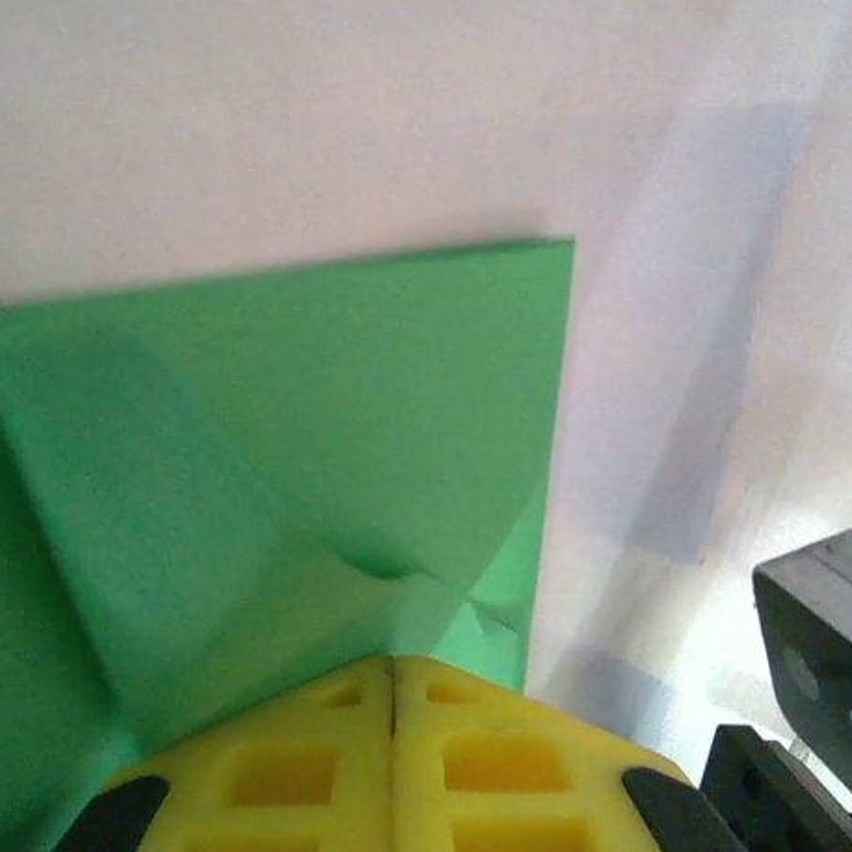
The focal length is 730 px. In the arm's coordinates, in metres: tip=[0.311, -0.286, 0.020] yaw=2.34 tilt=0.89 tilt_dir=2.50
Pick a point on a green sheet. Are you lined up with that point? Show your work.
Green sheet: at (229, 488)
Going straight down, the gripper lands at: (374, 684)
Error right in the picture ≈ -0.022 m
Error up in the picture ≈ 0.036 m
Picture right, in the arm's axes = (cos(yaw), sin(yaw)) = (cos(2.34), sin(2.34)) = (-0.696, 0.718)
Picture up, in the arm's axes = (-sin(yaw), cos(yaw)) = (-0.718, -0.696)
Move = error right * picture right + error up * picture up = -0.022 * (-0.696, 0.718) + 0.036 * (-0.718, -0.696) = (-0.011, -0.041) m
New position = tip + move = (0.311, -0.286) + (-0.011, -0.041) = (0.300, -0.327) m
Length of the move = sqrt((-0.011)^2 + (-0.041)^2) = 0.042 m
Lined up (within 0.02 m)? 0.042 >= 0.02, so no
